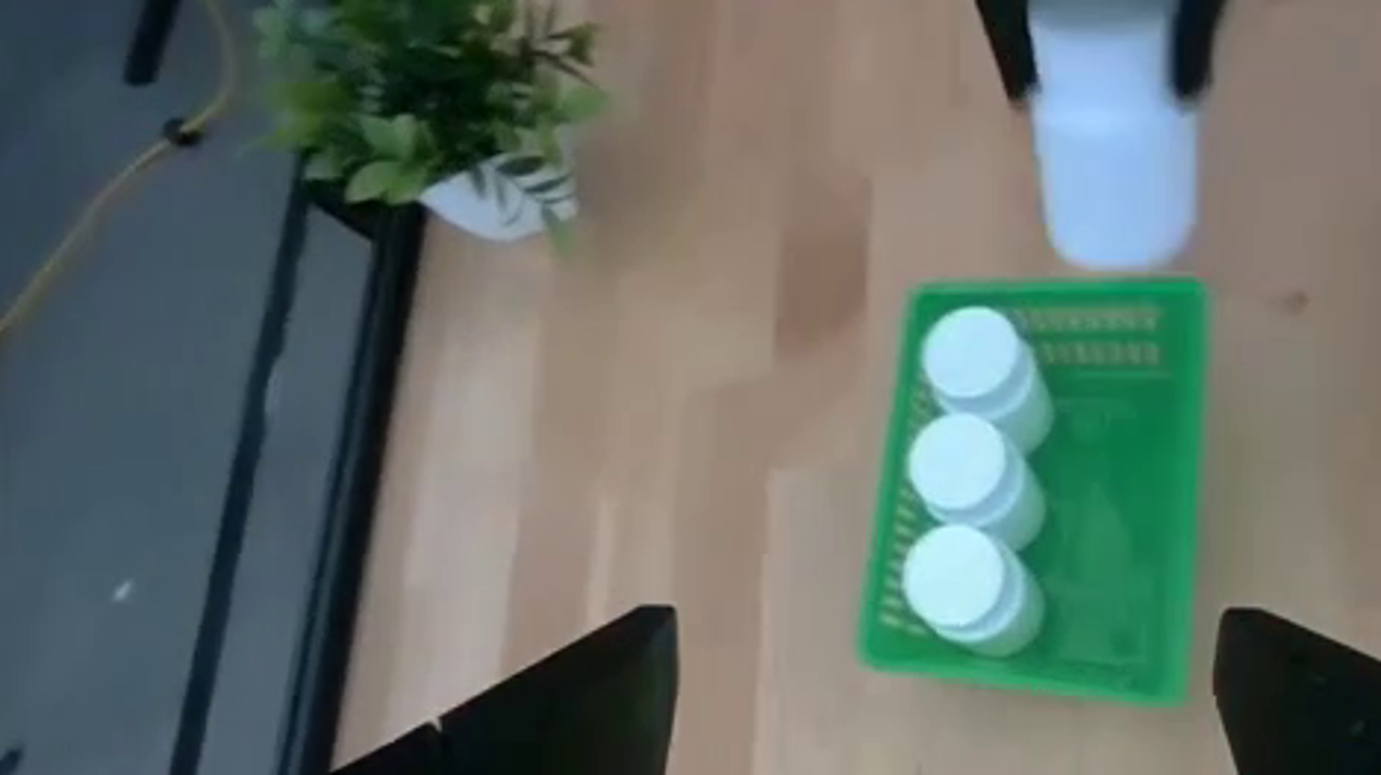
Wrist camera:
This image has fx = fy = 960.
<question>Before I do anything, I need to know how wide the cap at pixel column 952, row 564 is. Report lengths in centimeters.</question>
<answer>About 3.5 cm.</answer>
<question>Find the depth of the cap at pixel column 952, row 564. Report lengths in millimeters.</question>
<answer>About 330 mm.</answer>
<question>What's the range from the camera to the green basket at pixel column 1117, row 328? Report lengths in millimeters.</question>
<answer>About 368 mm.</answer>
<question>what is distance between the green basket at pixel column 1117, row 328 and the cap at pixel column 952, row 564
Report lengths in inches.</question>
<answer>About 4.6 in.</answer>
